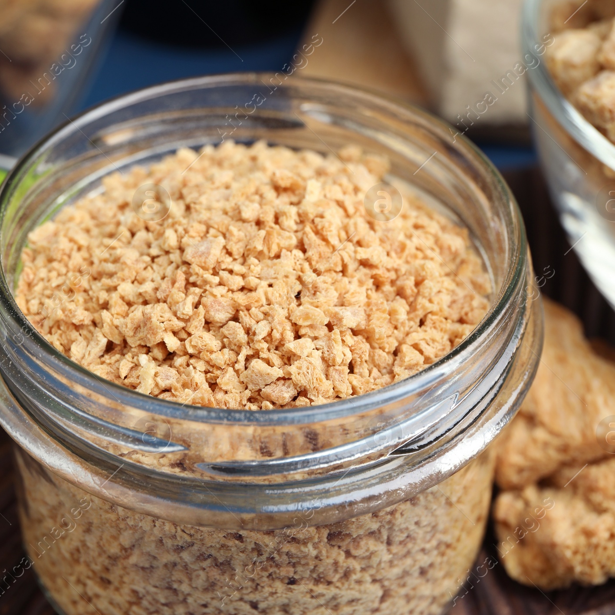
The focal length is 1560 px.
Measured point to point, the glass jar located at (255, 482) and the tofu block located at (467, 11) are 6.9 inches apart.
The glass jar located at (255, 482) appears at a camera distance of 8.6 inches.
The nearer to the camera, of the tofu block located at (467, 11) and the soy meat granule pile, is the soy meat granule pile.
